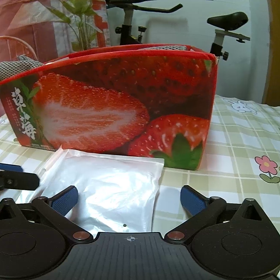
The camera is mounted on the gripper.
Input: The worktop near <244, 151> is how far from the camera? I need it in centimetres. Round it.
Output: 20 centimetres.
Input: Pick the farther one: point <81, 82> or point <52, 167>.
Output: Point <52, 167>.
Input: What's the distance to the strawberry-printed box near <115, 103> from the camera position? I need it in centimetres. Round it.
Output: 15 centimetres.
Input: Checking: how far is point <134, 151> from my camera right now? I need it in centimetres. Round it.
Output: 19 centimetres.
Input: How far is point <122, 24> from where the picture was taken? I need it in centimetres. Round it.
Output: 88 centimetres.
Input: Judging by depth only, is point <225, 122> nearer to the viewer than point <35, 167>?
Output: No.
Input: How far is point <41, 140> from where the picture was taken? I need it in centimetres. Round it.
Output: 22 centimetres.
